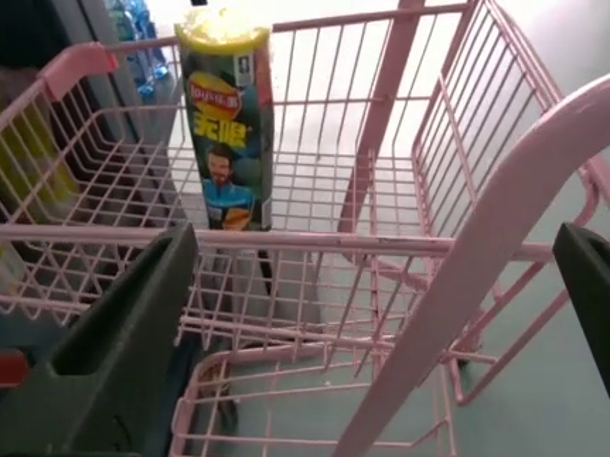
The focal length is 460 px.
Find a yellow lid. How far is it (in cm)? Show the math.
Location: (215, 30)
Edges: (176, 31), (269, 31)
Apparent span = 269 − 176 = 93 px
Physical span ≈ 6.5 cm
Depth = focal length × physical span ÷ apparent span = 460 × 6.5 ÷ 93 = 32.2 cm
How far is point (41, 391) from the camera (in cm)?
7.5
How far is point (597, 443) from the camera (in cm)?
92.2
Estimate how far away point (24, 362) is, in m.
0.476
